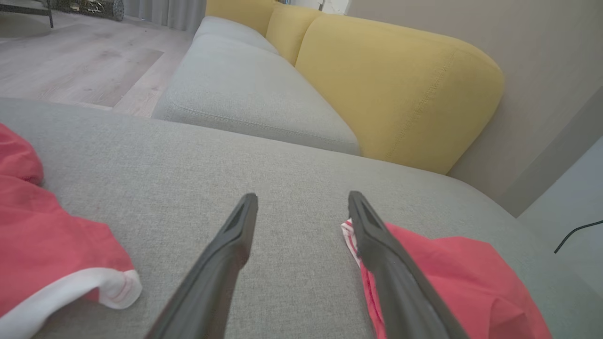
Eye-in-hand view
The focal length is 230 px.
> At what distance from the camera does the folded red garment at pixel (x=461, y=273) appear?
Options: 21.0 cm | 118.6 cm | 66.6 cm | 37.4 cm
21.0 cm
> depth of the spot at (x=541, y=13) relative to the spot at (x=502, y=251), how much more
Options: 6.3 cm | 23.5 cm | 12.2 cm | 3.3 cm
23.5 cm
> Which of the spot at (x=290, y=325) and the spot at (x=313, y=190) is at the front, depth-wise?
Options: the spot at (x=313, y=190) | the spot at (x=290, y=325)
the spot at (x=290, y=325)
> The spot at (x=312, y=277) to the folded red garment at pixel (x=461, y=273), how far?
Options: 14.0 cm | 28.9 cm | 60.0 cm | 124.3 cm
14.0 cm
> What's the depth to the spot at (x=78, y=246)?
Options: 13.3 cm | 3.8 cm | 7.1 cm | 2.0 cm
13.3 cm
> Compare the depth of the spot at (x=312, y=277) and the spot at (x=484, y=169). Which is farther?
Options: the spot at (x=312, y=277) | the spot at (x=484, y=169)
the spot at (x=484, y=169)
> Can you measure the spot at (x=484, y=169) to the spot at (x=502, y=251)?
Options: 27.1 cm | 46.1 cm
46.1 cm
